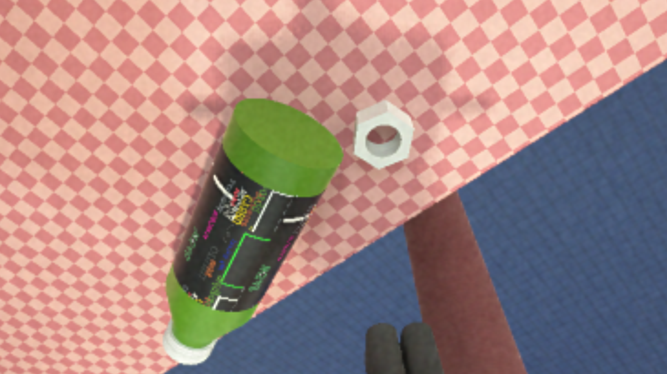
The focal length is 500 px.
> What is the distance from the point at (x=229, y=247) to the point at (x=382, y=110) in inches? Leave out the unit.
3.6
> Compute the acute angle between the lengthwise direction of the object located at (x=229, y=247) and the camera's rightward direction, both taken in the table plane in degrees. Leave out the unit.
63
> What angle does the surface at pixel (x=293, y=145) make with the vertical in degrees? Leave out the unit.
0
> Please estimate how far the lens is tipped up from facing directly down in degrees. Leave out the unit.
32
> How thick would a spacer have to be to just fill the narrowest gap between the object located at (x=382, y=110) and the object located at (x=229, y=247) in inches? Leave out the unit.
0.3
